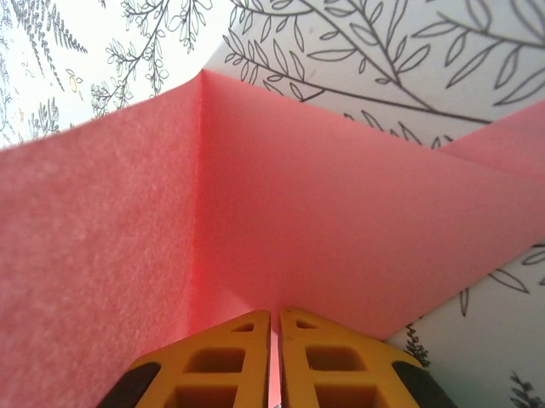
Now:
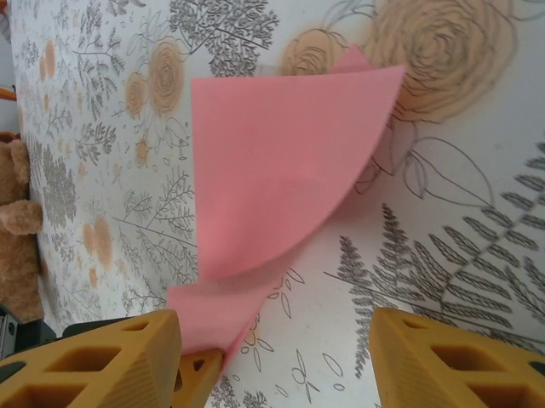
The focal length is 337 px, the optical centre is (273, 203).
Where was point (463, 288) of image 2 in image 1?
out of view
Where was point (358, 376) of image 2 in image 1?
out of view
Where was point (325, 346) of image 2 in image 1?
out of view
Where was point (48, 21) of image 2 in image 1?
out of view
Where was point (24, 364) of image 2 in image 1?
on the gripper
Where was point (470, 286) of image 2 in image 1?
out of view
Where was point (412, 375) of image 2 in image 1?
on the gripper
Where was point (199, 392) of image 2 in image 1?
out of view
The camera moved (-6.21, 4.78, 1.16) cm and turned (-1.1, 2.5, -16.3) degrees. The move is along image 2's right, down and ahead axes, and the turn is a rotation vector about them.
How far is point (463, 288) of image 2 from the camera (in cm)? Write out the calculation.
Match in image 1: out of view, so can't triangulate
Estimated depth: about 8.9 cm
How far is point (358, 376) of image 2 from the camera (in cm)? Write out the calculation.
Match in image 1: out of view, so can't triangulate
Estimated depth: about 11.6 cm
